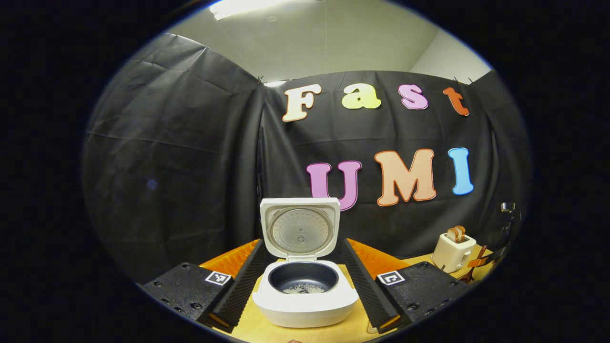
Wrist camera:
line length the surface at (303, 92) to the surface at (369, 187): 80.6 cm
lens-to-surface at (321, 221) distance: 43.2 cm
greater camera distance (the surface at (342, 161), the surface at (251, 106)): the surface at (251, 106)
